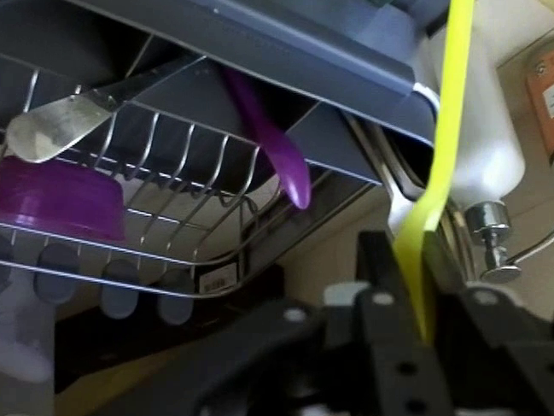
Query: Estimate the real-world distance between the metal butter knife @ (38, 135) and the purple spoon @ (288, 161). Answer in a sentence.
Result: The actual distance between the metal butter knife @ (38, 135) and the purple spoon @ (288, 161) is close to 130 mm.
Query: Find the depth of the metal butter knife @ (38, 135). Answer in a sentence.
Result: In this image, the depth of the metal butter knife @ (38, 135) is roughly 287 mm.
